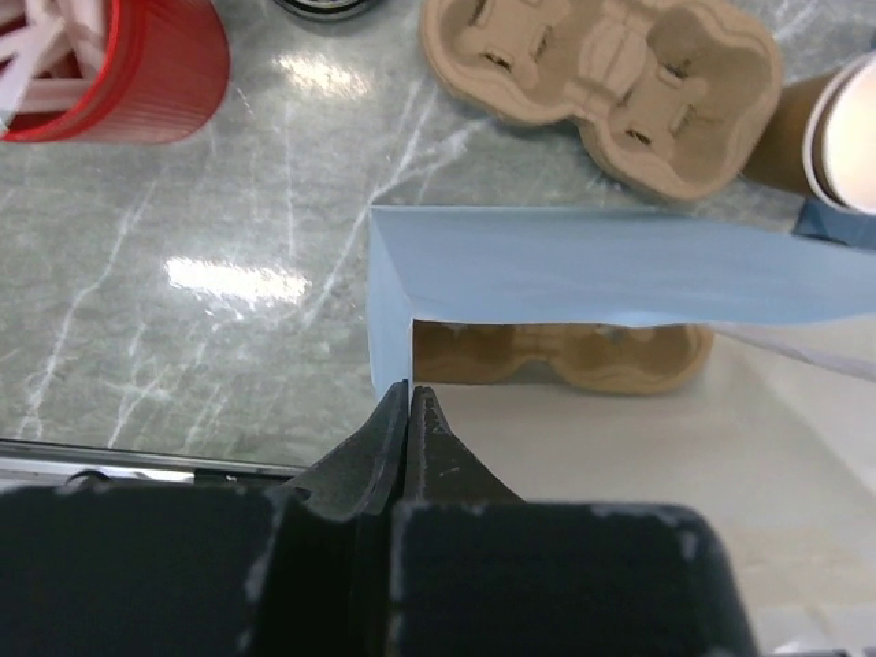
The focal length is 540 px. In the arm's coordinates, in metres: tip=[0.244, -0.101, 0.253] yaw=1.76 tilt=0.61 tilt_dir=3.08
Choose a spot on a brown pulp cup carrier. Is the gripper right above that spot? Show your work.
Brown pulp cup carrier: pixel (667, 85)
Spot straight below the gripper: (372, 259)
Gap right in the image ≈ 0.191 m
Gap up in the image ≈ 0.115 m
Image right, in the arm's axes = (cos(yaw), sin(yaw)) = (cos(1.76), sin(1.76)) = (-0.188, 0.982)
Image up, in the arm's axes = (-sin(yaw), cos(yaw)) = (-0.982, -0.188)
Move = gap right × image right + gap up × image up = 0.191 × (-0.188, 0.982) + 0.115 × (-0.982, -0.188) = (-0.149, 0.166) m
Target = tip + move = (0.244, -0.101) + (-0.149, 0.166) = (0.095, 0.065) m
Length of the move = √((-0.149)² + 0.166²) = 0.223 m
Lined up (within 0.02 m)? 0.223 ≥ 0.02, so no
